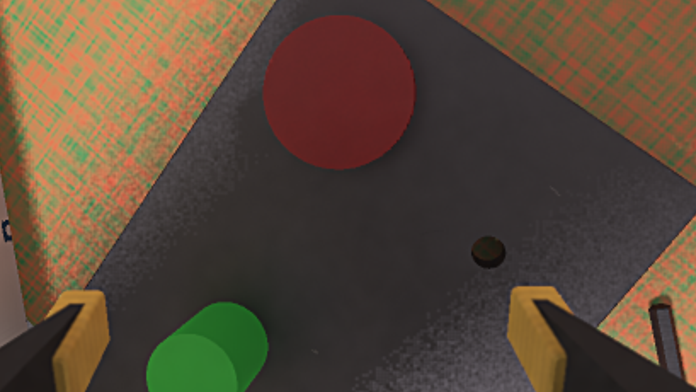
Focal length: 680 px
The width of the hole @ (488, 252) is 0.9 cm.
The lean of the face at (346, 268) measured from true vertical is 90 deg.
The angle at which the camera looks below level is 79 deg.
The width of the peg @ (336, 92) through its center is 4.0 cm.
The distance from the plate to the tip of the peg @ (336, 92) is 0.7 cm.
